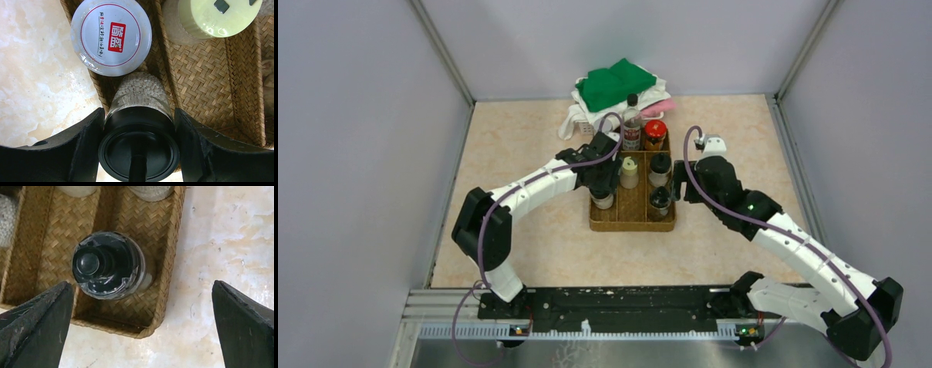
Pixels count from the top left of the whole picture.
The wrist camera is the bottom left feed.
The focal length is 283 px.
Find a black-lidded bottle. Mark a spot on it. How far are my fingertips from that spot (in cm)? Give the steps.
Where the fingertips would meet: pixel (142, 286), depth ≈ 14.9 cm
Black-lidded bottle: pixel (107, 265), depth ≈ 20.9 cm
Ahead = object depth - fingertip depth = 20.9 - 14.9 = 6.0 cm
Right of the fingertips ≈ -2.7 cm
Down from the fingertips ≈ -0.8 cm
Distance = √(ahead² + right² + down²) = √(6.0² + (-2.7)² + (-0.8)²) = 6.6 cm
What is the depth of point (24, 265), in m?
0.332
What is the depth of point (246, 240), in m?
0.325
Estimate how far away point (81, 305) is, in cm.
30.3
